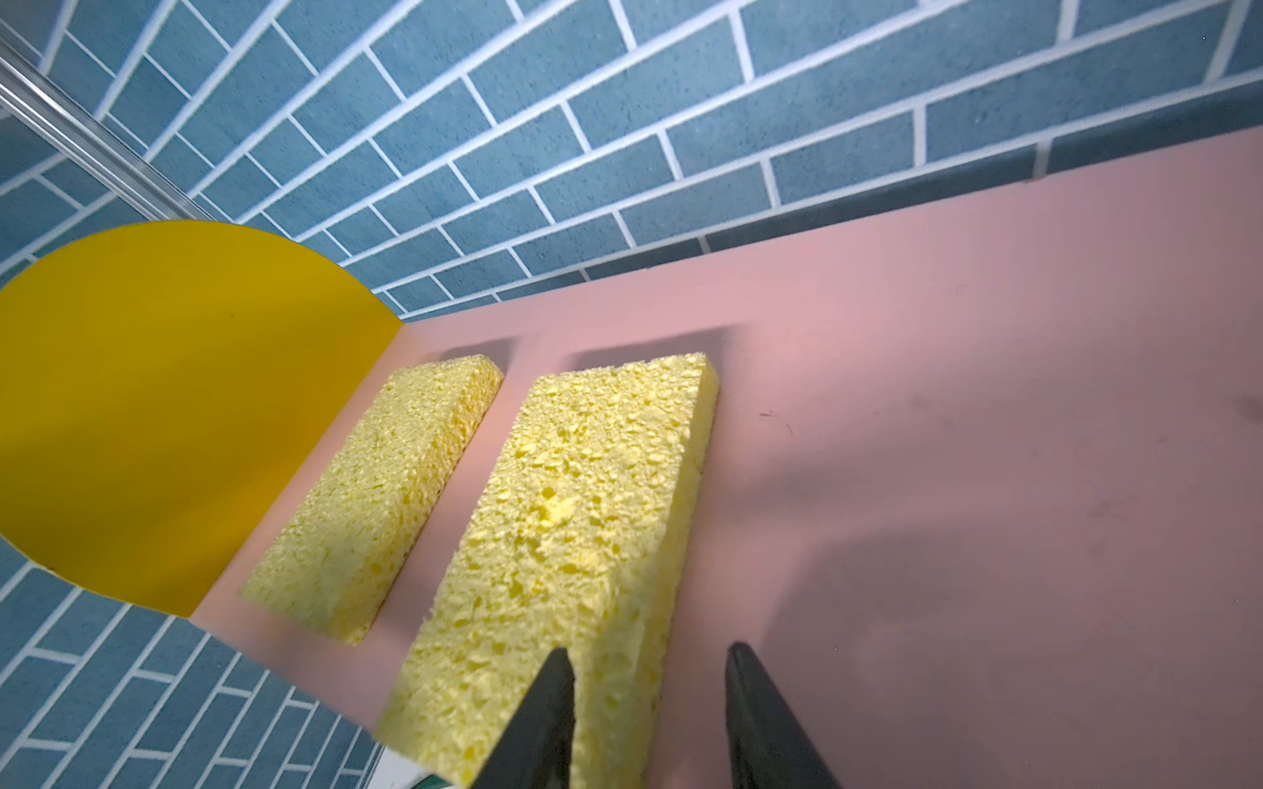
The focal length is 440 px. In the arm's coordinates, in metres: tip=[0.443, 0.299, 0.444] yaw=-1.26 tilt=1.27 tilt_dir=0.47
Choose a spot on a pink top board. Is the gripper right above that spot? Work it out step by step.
Pink top board: at (975, 549)
Going straight down, the gripper lands at: (652, 677)
Gap right in the image ≈ 0.073 m
Gap up in the image ≈ 0.019 m
Image right, in the arm's axes = (cos(yaw), sin(yaw)) = (cos(-1.26), sin(-1.26)) = (0.306, -0.952)
Image up, in the arm's axes = (-sin(yaw), cos(yaw)) = (0.952, 0.306)
Move = gap right × image right + gap up × image up = 0.073 × (0.306, -0.952) + 0.019 × (0.952, 0.306) = (0.040, -0.064) m
New position = tip + move = (0.443, 0.299) + (0.040, -0.064) = (0.483, 0.235) m
Distance to move = √(0.040² + (-0.064)²) = 0.075 m
Lined up (within 0.02 m)? 0.075 ≥ 0.02, so no
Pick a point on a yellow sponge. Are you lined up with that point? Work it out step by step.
Yellow sponge: at (321, 579)
Going straight down, the gripper lands at: (652, 677)
Gap right in the image ≈ -0.138 m
Gap up in the image ≈ 0.048 m
Image right, in the arm's axes = (cos(yaw), sin(yaw)) = (cos(-1.26), sin(-1.26)) = (0.306, -0.952)
Image up, in the arm's axes = (-sin(yaw), cos(yaw)) = (0.952, 0.306)
Move = gap right × image right + gap up × image up = -0.138 × (0.306, -0.952) + 0.048 × (0.952, 0.306) = (0.003, 0.146) m
New position = tip + move = (0.443, 0.299) + (0.003, 0.146) = (0.446, 0.445) m
Distance to move = √(0.003² + 0.146²) = 0.146 m
Lined up (within 0.02 m)? 0.146 ≥ 0.02, so no
